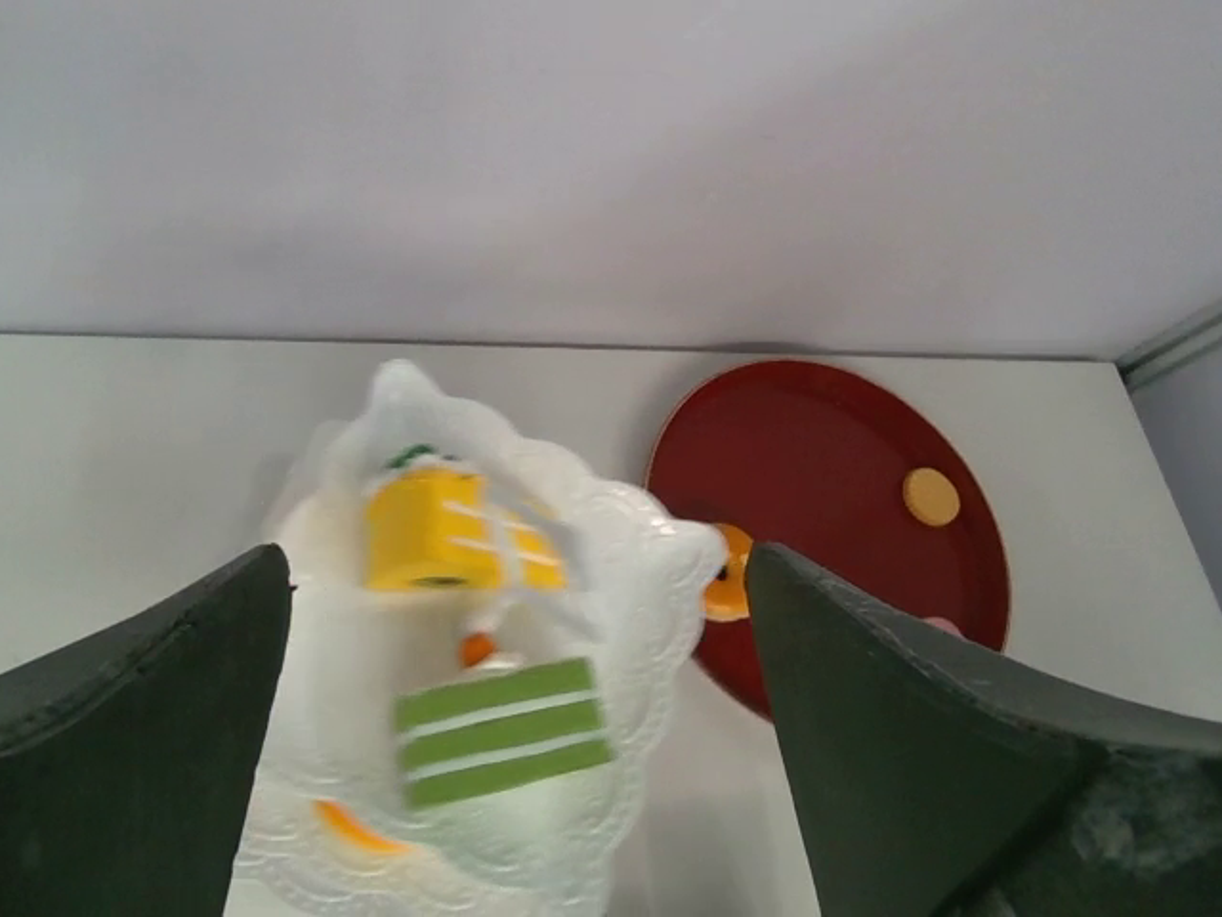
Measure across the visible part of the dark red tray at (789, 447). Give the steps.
Physical size ≈ 27.8 cm
Edges: (677, 408), (1001, 544)
Size in the image = √((1001 − 677)² + (544 − 408)²) = 351 px
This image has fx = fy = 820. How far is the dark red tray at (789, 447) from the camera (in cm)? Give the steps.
Distance from the camera = focal length × physical size ÷ size in the image = 820 × 27.8 ÷ 351 = 64.9 cm
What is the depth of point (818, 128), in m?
0.46
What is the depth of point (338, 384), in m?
0.58
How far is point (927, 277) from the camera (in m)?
0.61
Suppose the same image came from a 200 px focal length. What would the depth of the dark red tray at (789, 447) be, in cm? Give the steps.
Distance from the camera = focal length × physical size ÷ size in the image = 200 × 27.8 ÷ 351 = 15.8 cm
